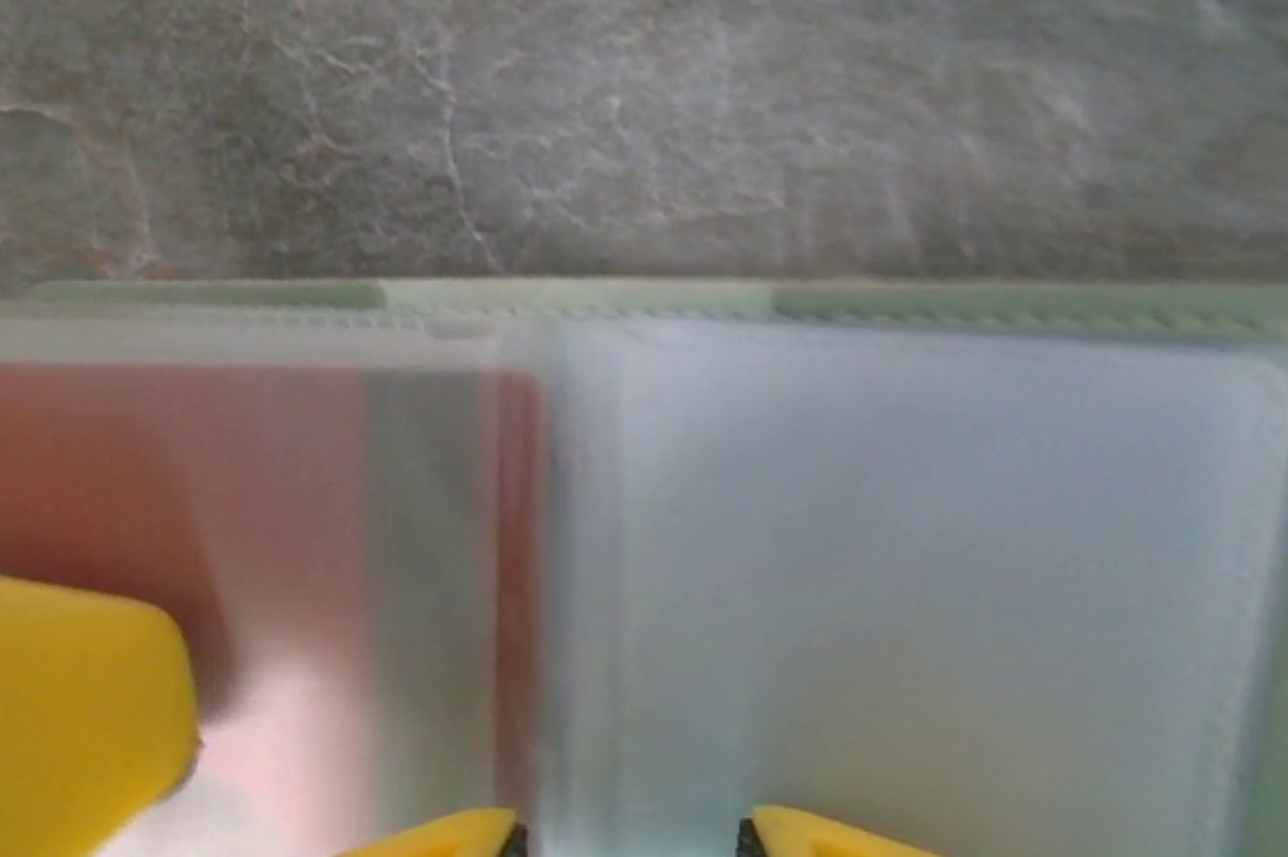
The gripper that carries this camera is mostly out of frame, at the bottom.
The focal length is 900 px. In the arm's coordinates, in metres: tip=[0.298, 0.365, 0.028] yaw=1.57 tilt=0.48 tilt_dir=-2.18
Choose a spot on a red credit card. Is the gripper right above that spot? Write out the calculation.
Red credit card: pixel (164, 494)
Spot straight below the gripper: (648, 829)
Error right in the image ~ -0.066 m
Error up in the image ~ 0.033 m
Image right, in the arm's axes = (cos(yaw), sin(yaw)) = (cos(1.57), sin(1.57)) = (0.001, 1.000)
Image up, in the arm's axes = (-sin(yaw), cos(yaw)) = (-1.000, 0.001)
Move = error right * image right + error up * image up = -0.066 * (0.001, 1.000) + 0.033 * (-1.000, 0.001) = (-0.033, -0.066) m
Goal = tip + move = (0.298, 0.365) + (-0.033, -0.066) = (0.265, 0.299) m
Distance to move = sqrt((-0.033)**2 + (-0.066)**2) = 0.074 m
Lined up (within 0.02 m)? 0.074 >= 0.02, so no
